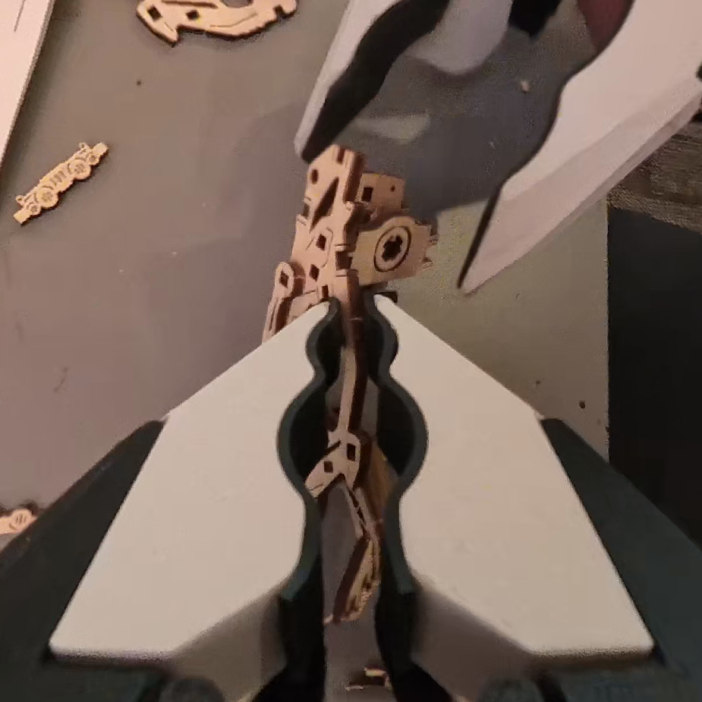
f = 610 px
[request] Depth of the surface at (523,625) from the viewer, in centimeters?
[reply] Relative to the camera, the surface at (523,625) sits at a depth of 6.5cm.
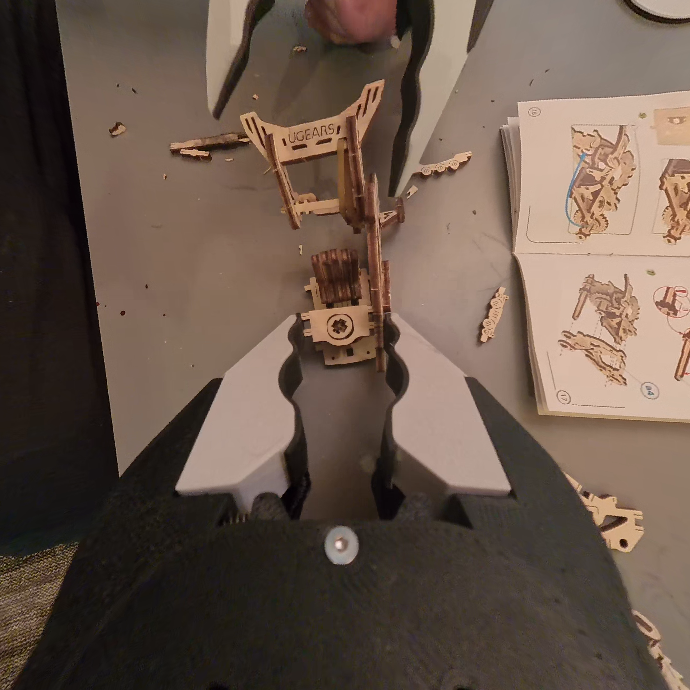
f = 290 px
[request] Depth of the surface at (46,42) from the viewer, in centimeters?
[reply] Relative to the camera, the surface at (46,42) sits at a depth of 21.5cm.
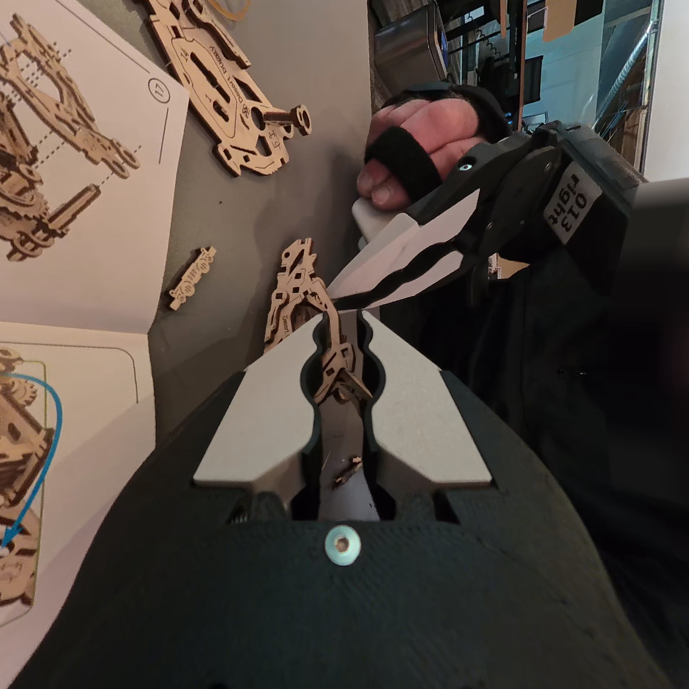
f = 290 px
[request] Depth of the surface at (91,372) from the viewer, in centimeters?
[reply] Relative to the camera, the surface at (91,372) sits at a depth of 8.7cm.
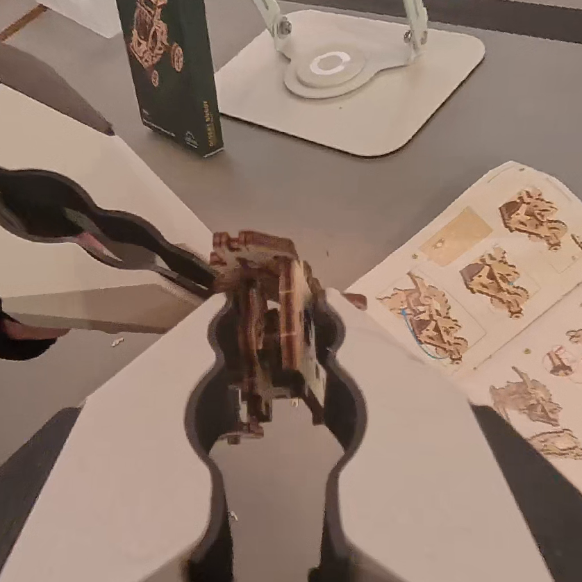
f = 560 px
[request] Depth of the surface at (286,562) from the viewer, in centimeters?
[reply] Relative to the camera, the surface at (286,562) sits at a depth of 26.5cm.
